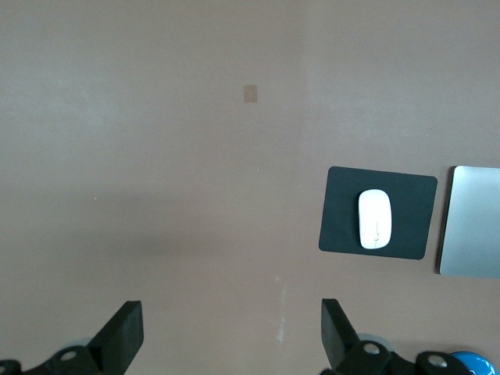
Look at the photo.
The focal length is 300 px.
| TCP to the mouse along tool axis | 15 in |
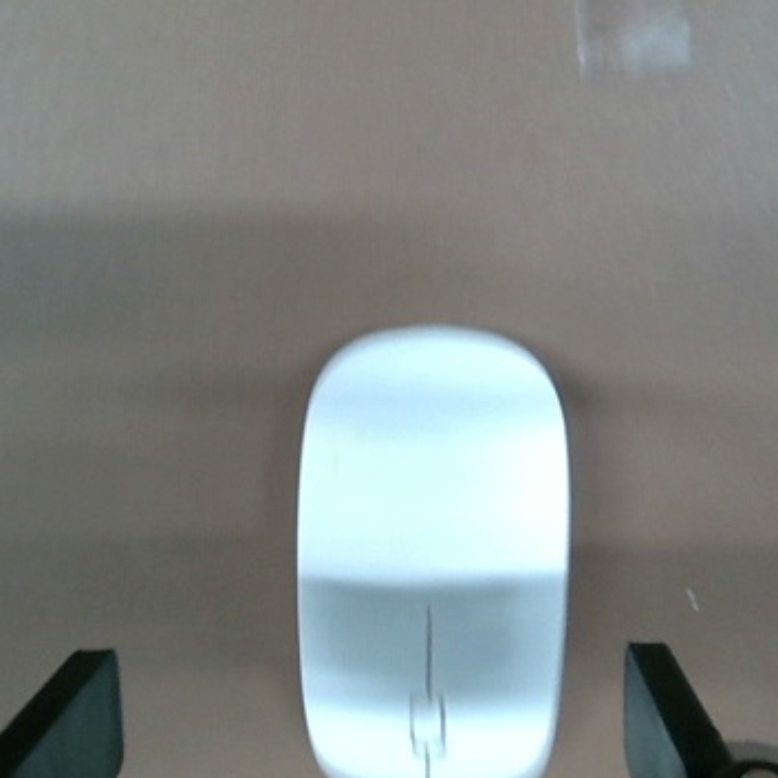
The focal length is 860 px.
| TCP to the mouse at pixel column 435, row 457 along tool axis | 1 in |
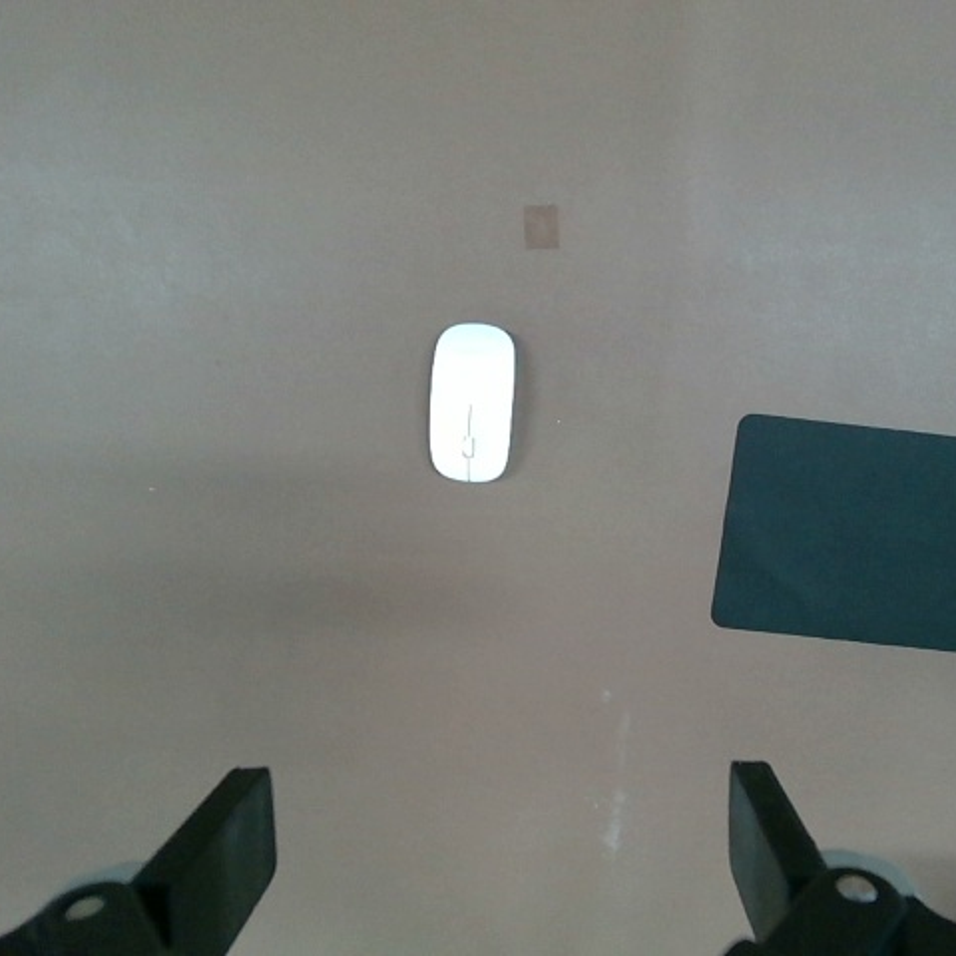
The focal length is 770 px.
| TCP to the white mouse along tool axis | 16 in |
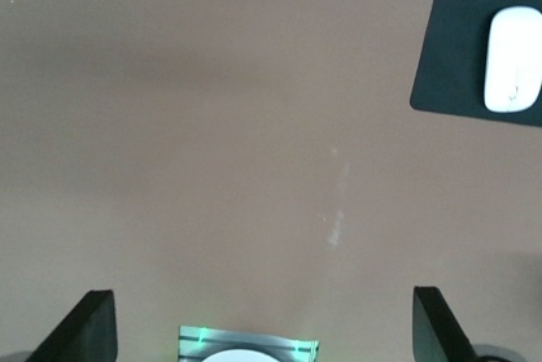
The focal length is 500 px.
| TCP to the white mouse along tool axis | 13 in |
